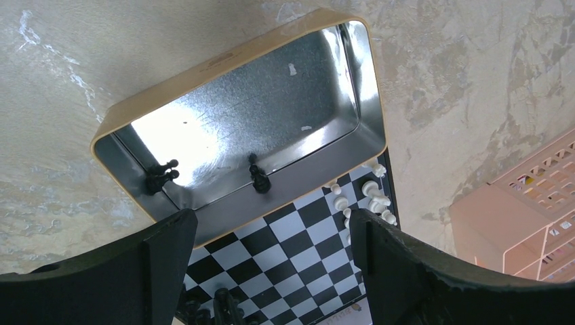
In the left-right direction, how far is the black pawn at pixel (156, 181) from the fingers?

9.9 centimeters to the left.

how far do I still have to push forward to be even with the black pawn at pixel (156, 181)

6.5 centimeters.

